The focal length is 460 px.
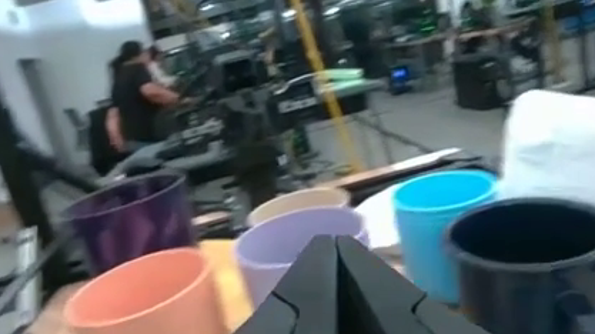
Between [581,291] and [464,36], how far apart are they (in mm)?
5660

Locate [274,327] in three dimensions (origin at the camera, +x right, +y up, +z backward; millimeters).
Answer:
(-3, -22, -64)

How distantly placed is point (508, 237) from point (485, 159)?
1.707ft

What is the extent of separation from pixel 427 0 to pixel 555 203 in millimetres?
5639

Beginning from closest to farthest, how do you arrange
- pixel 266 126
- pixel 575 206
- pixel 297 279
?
pixel 297 279
pixel 575 206
pixel 266 126

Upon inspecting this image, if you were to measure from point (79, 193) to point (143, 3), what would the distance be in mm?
5141

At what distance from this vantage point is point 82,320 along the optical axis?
23.6 cm

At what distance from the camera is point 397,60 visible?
18.736ft

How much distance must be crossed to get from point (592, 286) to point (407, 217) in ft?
0.461

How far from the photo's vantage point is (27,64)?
17.090ft

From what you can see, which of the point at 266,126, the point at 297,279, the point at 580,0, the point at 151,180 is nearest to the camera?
the point at 297,279

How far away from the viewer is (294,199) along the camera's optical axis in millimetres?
411

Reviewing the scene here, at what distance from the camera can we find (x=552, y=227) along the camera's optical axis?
319mm

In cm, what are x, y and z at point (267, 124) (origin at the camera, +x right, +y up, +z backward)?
(-3.8, 5.3, -58.3)

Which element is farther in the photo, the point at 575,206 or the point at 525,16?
the point at 525,16

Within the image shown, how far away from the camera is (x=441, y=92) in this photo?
5777 mm

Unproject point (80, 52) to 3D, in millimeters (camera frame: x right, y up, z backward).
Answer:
(-2491, 1318, -5311)

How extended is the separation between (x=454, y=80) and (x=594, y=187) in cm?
559.1

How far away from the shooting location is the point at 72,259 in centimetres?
79.3

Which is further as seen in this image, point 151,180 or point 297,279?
point 151,180

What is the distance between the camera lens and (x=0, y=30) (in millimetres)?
5079

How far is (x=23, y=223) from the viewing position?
0.732m

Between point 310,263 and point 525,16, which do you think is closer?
point 310,263
